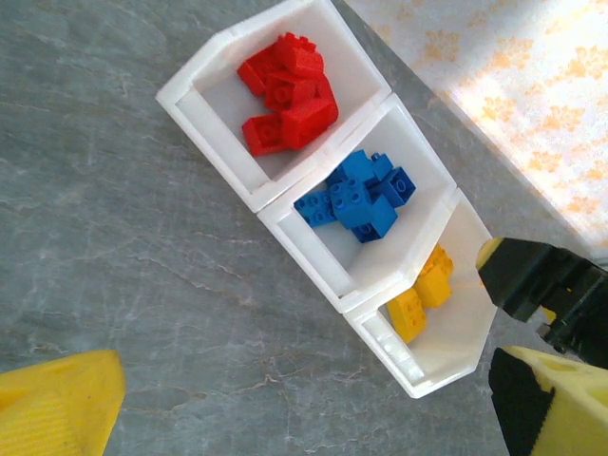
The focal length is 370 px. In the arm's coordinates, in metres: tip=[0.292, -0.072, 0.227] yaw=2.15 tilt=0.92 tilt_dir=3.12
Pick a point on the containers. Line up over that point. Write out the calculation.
Containers: pixel (204, 142)
Spot straight below the gripper: (126, 346)
Error right in the image ≈ 0.035 m
Error up in the image ≈ 0.154 m
Image right, in the arm's axes = (cos(yaw), sin(yaw)) = (cos(2.15), sin(2.15)) = (-0.547, 0.837)
Image up, in the arm's axes = (-sin(yaw), cos(yaw)) = (-0.837, -0.547)
Move = error right * image right + error up * image up = 0.035 * (-0.547, 0.837) + 0.154 * (-0.837, -0.547) = (-0.148, -0.055) m
Target = tip + move = (0.292, -0.072) + (-0.148, -0.055) = (0.144, -0.127) m
Distance to move = sqrt((-0.148)^2 + (-0.055)^2) = 0.158 m
Lined up before moving (within 0.02 m)? 0.158 >= 0.02, so no
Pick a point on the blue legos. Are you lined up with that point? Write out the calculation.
Blue legos: pixel (359, 195)
Spot straight below the gripper: (126, 346)
Error right in the image ≈ 0.174 m
Error up in the image ≈ 0.130 m
Image right, in the arm's axes = (cos(yaw), sin(yaw)) = (cos(2.15), sin(2.15)) = (-0.547, 0.837)
Image up, in the arm's axes = (-sin(yaw), cos(yaw)) = (-0.837, -0.547)
Move = error right * image right + error up * image up = 0.174 * (-0.547, 0.837) + 0.130 * (-0.837, -0.547) = (-0.204, 0.075) m
Target = tip + move = (0.292, -0.072) + (-0.204, 0.075) = (0.088, 0.003) m
Distance to move = sqrt((-0.204)^2 + 0.075^2) = 0.217 m
Lined up (within 0.02 m)? 0.217 >= 0.02, so no
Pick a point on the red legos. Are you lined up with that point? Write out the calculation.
Red legos: pixel (285, 90)
Spot straight below the gripper: (126, 346)
Error right in the image ≈ 0.102 m
Error up in the image ≈ 0.221 m
Image right, in the arm's axes = (cos(yaw), sin(yaw)) = (cos(2.15), sin(2.15)) = (-0.547, 0.837)
Image up, in the arm's axes = (-sin(yaw), cos(yaw)) = (-0.837, -0.547)
Move = error right * image right + error up * image up = 0.102 * (-0.547, 0.837) + 0.221 * (-0.837, -0.547) = (-0.241, -0.036) m
Target = tip + move = (0.292, -0.072) + (-0.241, -0.036) = (0.051, -0.108) m
Distance to move = sqrt((-0.241)^2 + (-0.036)^2) = 0.244 m
Lined up (within 0.02 m)? 0.244 >= 0.02, so no
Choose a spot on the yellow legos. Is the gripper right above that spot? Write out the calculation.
Yellow legos: pixel (423, 294)
Spot straight below the gripper: (126, 346)
Error right in the image ≈ 0.292 m
Error up in the image ≈ 0.047 m
Image right, in the arm's axes = (cos(yaw), sin(yaw)) = (cos(2.15), sin(2.15)) = (-0.547, 0.837)
Image up, in the arm's axes = (-sin(yaw), cos(yaw)) = (-0.837, -0.547)
Move = error right * image right + error up * image up = 0.292 * (-0.547, 0.837) + 0.047 * (-0.837, -0.547) = (-0.199, 0.219) m
Target = tip + move = (0.292, -0.072) + (-0.199, 0.219) = (0.093, 0.147) m
Distance to move = sqrt((-0.199)^2 + 0.219^2) = 0.296 m
Lined up (within 0.02 m)? 0.296 >= 0.02, so no
